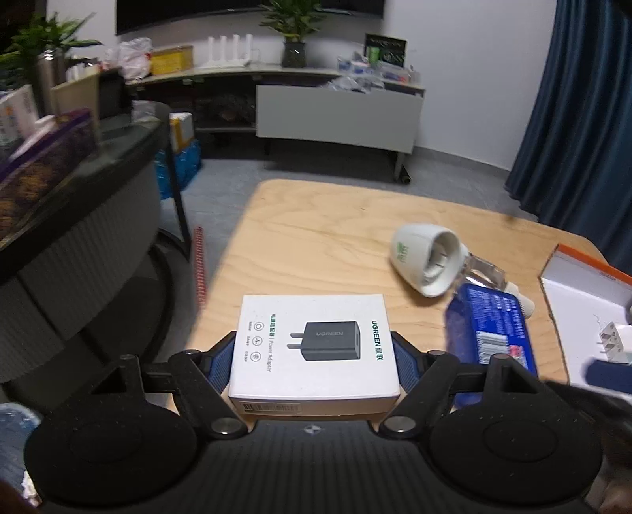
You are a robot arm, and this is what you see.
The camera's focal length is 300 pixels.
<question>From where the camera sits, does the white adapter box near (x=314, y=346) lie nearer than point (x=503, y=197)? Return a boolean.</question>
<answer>true</answer>
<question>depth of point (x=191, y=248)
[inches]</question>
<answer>27.6in</answer>
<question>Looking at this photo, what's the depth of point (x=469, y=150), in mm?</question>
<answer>1383mm</answer>
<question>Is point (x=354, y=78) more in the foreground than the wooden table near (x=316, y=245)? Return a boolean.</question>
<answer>false</answer>
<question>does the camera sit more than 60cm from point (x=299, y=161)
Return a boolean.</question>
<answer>true</answer>
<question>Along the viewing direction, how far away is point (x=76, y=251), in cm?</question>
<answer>27.8cm</answer>
